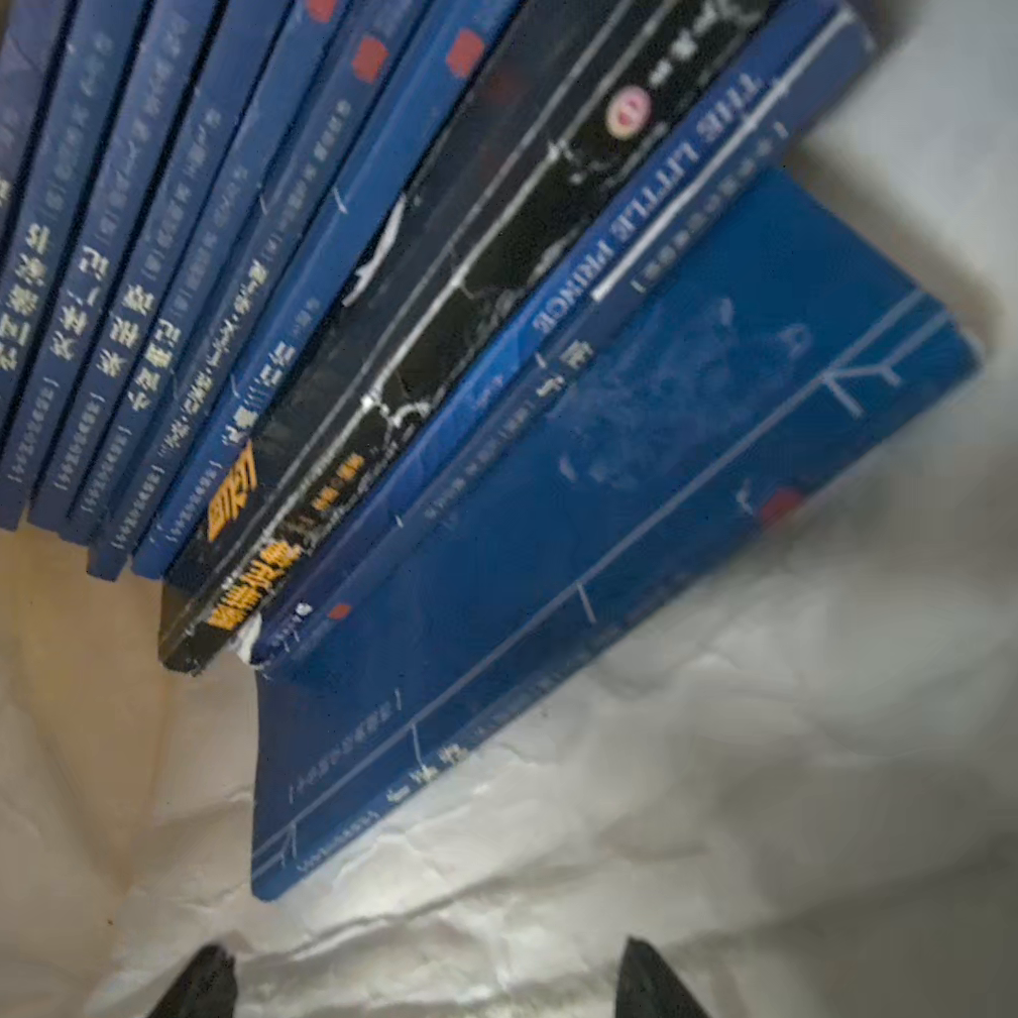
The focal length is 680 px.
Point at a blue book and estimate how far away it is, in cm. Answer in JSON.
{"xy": [784, 355], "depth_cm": 10.8}
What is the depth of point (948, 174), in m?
0.11
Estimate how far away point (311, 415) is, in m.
0.16
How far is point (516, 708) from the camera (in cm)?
13.7
